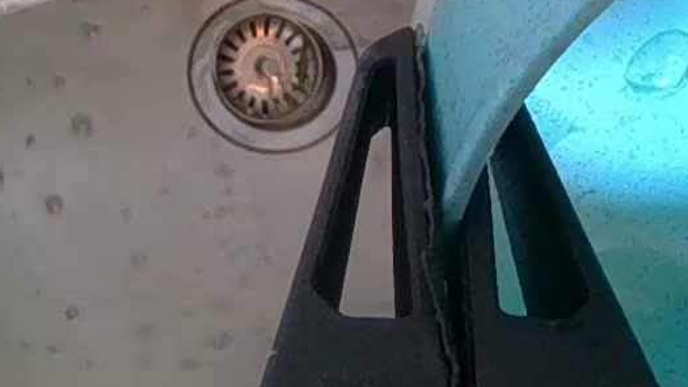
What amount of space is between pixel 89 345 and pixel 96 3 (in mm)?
223

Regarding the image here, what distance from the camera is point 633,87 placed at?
0.494 feet

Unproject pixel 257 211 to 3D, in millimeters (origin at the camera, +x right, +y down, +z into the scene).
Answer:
(-54, 11, 551)

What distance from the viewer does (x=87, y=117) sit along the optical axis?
54.7 centimetres

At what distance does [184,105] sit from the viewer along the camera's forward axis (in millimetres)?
558

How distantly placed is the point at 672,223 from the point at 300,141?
418 millimetres

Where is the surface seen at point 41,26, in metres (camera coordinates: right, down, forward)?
(-0.199, -0.111, 0.554)

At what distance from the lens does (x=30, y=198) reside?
0.532 m

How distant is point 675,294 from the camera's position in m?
0.154

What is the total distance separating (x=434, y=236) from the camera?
9.3cm

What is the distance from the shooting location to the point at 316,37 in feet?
1.900

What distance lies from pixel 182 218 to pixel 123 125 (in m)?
0.072

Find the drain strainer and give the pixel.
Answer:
(270,70)

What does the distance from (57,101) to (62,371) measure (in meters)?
0.168

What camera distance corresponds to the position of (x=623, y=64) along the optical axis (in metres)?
0.148
